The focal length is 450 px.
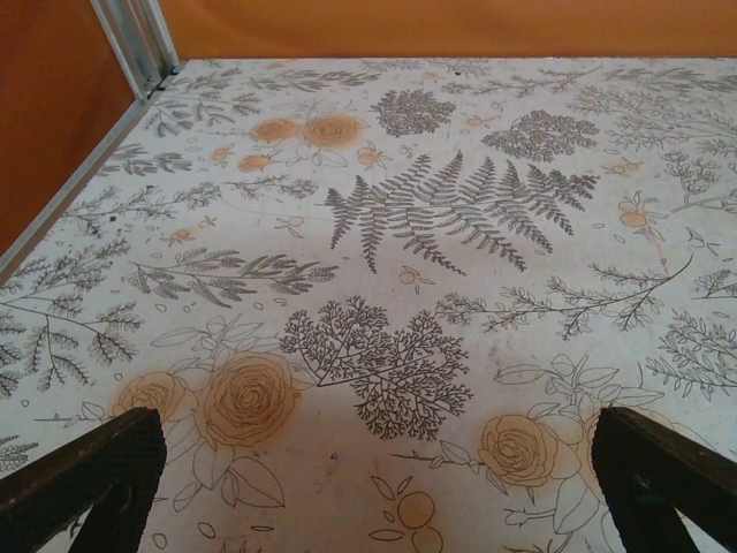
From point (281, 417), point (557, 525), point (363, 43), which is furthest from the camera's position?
point (363, 43)

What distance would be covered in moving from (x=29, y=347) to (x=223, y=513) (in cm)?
12.8

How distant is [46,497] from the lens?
66 millimetres

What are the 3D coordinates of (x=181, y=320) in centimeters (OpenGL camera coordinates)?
(-8.8, -2.1, -20.9)

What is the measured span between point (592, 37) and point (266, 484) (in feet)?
1.414

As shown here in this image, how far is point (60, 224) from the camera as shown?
0.262m

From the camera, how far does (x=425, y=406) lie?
6.89 inches

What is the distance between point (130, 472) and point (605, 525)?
14.2 centimetres

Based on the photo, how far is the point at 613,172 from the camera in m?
0.261

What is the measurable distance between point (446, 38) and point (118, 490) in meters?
0.424

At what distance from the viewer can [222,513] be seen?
6.07 inches

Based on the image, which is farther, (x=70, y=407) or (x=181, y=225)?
(x=181, y=225)

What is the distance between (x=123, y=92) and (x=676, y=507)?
0.497m

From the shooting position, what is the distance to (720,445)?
0.158 metres

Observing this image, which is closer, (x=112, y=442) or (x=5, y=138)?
(x=112, y=442)

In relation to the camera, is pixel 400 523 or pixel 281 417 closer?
pixel 400 523

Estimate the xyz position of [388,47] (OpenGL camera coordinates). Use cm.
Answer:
(1.8, 21.2, -41.6)

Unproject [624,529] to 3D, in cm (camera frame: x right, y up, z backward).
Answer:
(4.9, -4.9, -8.6)

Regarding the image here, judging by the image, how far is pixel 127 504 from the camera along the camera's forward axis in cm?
8.6

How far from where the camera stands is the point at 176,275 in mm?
228

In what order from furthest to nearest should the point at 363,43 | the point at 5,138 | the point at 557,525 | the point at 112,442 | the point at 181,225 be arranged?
the point at 363,43 → the point at 5,138 → the point at 181,225 → the point at 557,525 → the point at 112,442

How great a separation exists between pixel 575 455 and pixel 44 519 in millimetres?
156

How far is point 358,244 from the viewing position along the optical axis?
234mm
